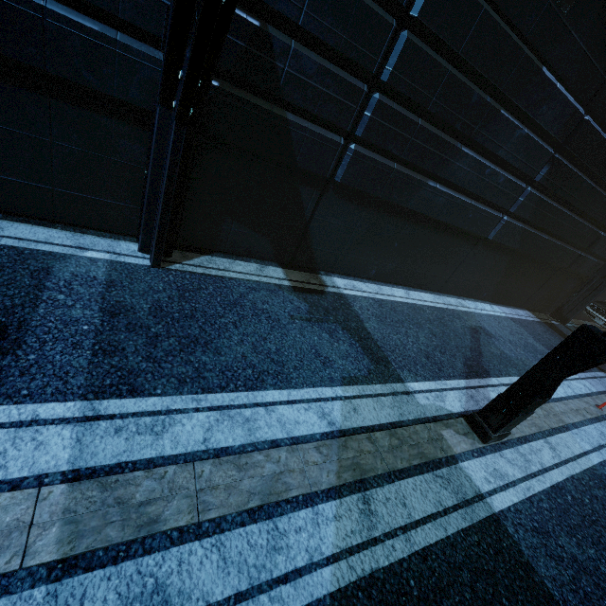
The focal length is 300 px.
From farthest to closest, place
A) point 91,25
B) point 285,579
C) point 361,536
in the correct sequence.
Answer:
point 91,25, point 361,536, point 285,579

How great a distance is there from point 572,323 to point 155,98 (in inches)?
791

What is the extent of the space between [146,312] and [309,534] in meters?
3.61

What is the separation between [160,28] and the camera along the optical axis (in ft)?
13.4

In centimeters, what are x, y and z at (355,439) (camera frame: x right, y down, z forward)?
(74, 193, 427)

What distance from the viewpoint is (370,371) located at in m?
5.66

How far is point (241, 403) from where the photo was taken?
4004mm

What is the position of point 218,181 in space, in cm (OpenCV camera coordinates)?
(-162, -233, 580)

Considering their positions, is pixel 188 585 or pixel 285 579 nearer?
pixel 188 585

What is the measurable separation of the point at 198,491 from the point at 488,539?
3.73 metres

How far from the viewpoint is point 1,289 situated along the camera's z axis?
390cm

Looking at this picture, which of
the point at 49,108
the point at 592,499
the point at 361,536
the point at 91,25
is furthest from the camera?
the point at 592,499

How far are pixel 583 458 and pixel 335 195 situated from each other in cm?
761

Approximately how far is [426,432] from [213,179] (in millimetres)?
5864

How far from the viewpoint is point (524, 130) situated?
23.7ft

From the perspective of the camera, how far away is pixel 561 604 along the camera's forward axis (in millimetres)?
3613

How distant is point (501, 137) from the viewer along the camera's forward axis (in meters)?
7.15

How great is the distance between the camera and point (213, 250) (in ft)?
22.4

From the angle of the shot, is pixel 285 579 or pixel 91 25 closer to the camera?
pixel 285 579

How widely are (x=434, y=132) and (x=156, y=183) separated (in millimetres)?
5663

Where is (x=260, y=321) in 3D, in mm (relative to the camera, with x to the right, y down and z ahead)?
(-768, 336, 5520)

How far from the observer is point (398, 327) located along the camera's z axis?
752 cm

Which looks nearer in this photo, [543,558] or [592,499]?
[543,558]
